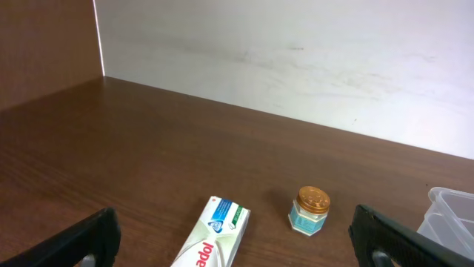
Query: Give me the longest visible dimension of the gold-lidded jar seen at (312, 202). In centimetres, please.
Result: 5.9 centimetres
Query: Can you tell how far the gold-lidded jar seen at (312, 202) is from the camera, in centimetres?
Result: 28.8 centimetres
